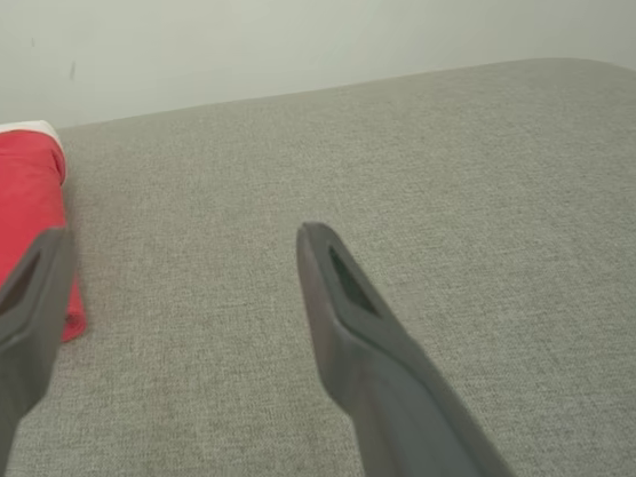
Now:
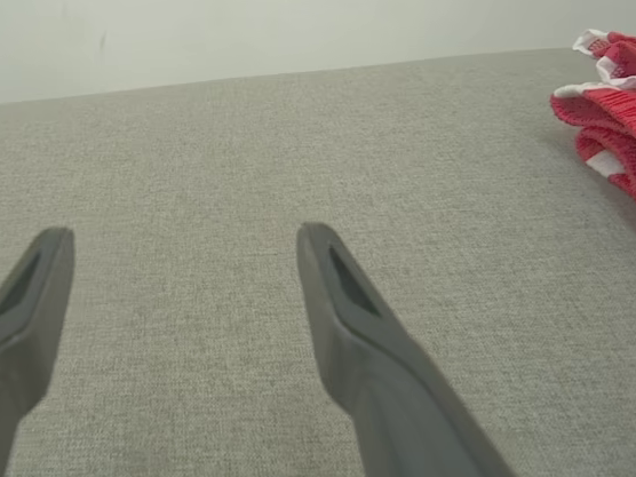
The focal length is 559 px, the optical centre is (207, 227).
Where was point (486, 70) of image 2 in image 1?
[455, 89]
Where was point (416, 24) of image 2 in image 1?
[386, 39]
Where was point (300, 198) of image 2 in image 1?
[269, 240]
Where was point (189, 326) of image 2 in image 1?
[157, 388]
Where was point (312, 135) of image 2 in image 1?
[281, 169]
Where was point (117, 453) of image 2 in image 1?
out of view
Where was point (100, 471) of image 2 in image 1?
out of view
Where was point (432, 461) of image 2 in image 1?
on the gripper
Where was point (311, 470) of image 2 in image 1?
out of view
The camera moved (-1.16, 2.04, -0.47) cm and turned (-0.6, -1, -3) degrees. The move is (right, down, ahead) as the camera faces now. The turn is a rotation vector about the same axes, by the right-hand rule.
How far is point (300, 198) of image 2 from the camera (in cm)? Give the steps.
Same point in image 1: (269, 240)
Lens distortion: small
Without the rotation = (269, 240) rotated by (0.6, 1, 3) degrees = (278, 238)
Disparity in y = 238 - 198 = 40 px
Pixels from centre = 238 - 227 = 11 px
Depth = (focal length * move down - pixels from centre * move ahead) / disparity = (559 * 2.04 - 11 * (-0.47)) / 40 = (1140.36 - (-5.17)) / 40 = 1145.53 / 40 = 28.6 cm
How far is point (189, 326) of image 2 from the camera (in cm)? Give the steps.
Same point in image 1: (157, 388)
Lens distortion: small
Without the rotation = (157, 388) rotated by (0.6, 1, 3) degrees = (159, 379)
Disparity in y = 379 - 326 = 53 px
Pixels from centre = 379 - 227 = 152 px
Depth = (focal length * move down - pixels from centre * move ahead) / disparity = (559 * 2.04 - 152 * (-0.47)) / 53 = (1140.36 - (-71.44)) / 53 = 1211.8 / 53 = 22.9 cm
